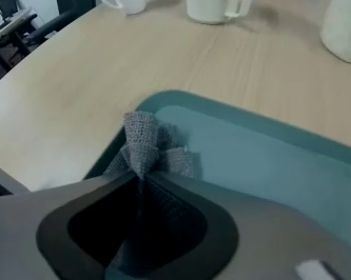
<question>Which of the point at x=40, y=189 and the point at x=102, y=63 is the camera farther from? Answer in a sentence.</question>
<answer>Of the point at x=40, y=189 and the point at x=102, y=63, the one farther from the camera is the point at x=102, y=63.</answer>
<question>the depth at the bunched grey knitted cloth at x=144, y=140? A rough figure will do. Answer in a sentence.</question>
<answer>From where the picture was taken, the bunched grey knitted cloth at x=144, y=140 is about 12 cm away.</answer>
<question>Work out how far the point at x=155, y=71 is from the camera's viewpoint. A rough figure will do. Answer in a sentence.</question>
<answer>The estimated depth of the point at x=155, y=71 from the camera is 18 cm.</answer>
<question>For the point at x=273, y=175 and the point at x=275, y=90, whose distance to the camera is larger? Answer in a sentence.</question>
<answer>Measured from the camera, the farther of the point at x=273, y=175 and the point at x=275, y=90 is the point at x=275, y=90.</answer>
